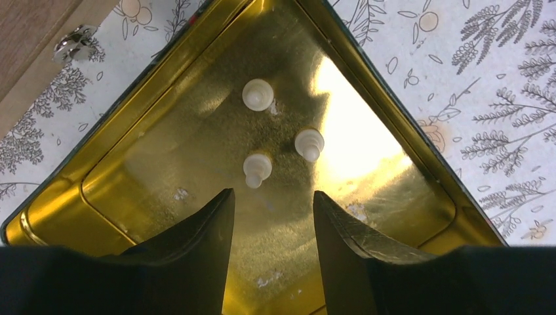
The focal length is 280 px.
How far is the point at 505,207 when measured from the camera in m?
0.169

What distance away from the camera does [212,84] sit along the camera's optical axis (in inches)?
5.87

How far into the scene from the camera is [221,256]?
109mm

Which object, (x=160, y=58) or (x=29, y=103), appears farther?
(x=29, y=103)

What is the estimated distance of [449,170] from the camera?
10.6cm

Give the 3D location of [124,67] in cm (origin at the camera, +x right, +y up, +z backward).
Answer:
(-8.4, 5.1, -15.2)

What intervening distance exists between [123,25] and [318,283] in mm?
191

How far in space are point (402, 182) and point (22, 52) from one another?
0.202m

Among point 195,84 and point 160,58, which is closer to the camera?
point 160,58

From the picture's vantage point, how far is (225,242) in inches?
4.65

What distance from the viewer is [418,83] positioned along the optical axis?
0.148 m

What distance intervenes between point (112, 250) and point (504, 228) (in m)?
0.241

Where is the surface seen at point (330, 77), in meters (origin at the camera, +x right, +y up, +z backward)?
(0.026, 0.043, -0.146)

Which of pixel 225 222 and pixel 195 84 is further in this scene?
pixel 195 84

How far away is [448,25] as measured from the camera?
139 millimetres

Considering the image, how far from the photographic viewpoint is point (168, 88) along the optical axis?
150mm

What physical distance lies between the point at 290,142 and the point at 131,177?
0.098 m

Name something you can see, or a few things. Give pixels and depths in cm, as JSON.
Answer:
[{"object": "gold tin", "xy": [151, 170], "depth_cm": 16.7}]
